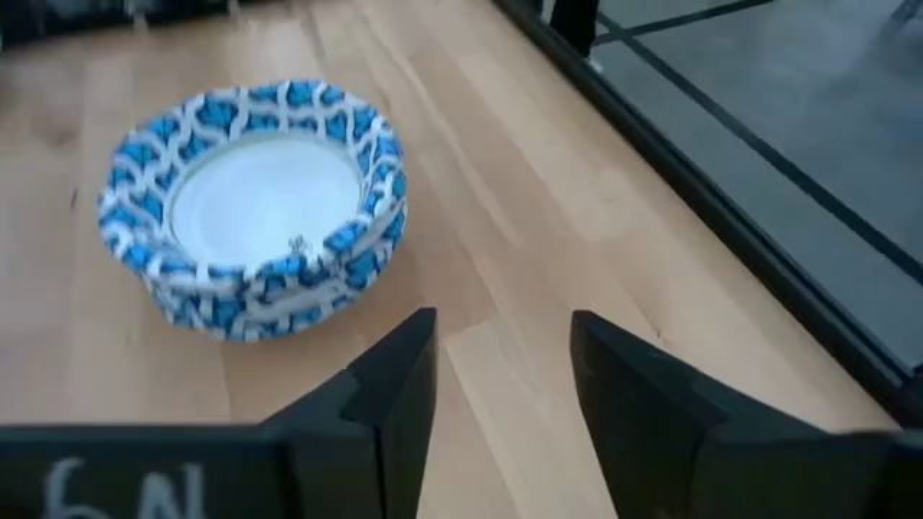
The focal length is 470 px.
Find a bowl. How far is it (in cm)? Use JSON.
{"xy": [254, 193], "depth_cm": 34.1}
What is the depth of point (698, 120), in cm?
181.9
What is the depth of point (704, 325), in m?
0.309
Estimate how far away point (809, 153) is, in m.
1.716
